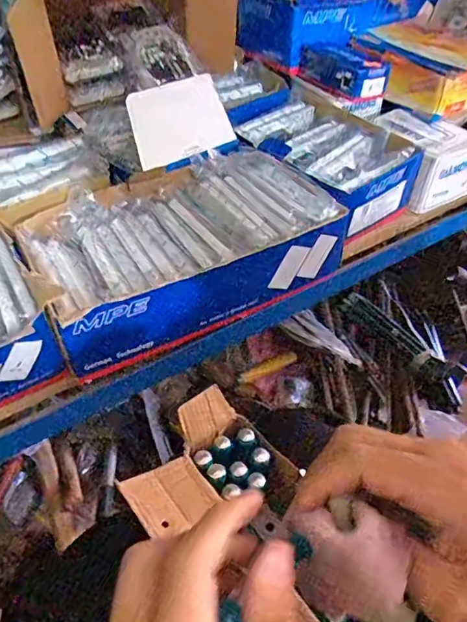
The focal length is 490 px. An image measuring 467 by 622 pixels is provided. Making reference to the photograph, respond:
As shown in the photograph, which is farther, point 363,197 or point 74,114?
point 74,114

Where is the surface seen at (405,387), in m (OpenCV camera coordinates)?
(0.360, 0.160, 1.036)

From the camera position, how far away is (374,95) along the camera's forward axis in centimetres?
62.6

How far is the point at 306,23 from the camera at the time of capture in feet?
2.151

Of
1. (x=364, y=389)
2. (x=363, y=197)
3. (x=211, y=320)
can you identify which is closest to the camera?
(x=211, y=320)

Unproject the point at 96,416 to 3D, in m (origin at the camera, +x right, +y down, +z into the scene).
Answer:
(-0.248, 0.190, 0.890)

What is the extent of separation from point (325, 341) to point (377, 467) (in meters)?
0.764

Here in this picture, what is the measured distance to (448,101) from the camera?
2.010ft

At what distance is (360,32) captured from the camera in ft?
2.286

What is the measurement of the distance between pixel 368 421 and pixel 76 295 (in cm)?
73.8

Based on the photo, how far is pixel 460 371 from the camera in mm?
1089

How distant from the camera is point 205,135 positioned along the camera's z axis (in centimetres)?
56.3

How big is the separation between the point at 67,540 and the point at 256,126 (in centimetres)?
67.8

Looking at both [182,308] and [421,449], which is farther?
[182,308]

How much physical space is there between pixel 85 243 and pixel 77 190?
68 millimetres

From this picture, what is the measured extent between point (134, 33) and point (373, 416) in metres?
0.790

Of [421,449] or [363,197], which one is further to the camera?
[363,197]

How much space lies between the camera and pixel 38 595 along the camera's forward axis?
2.365 feet

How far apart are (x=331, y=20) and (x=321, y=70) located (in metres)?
0.087

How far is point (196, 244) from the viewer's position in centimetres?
47.3

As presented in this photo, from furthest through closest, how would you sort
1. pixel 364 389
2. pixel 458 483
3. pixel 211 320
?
pixel 364 389
pixel 211 320
pixel 458 483

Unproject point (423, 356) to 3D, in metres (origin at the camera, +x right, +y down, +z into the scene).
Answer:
(0.407, 0.097, 1.058)

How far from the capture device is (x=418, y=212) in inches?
24.54
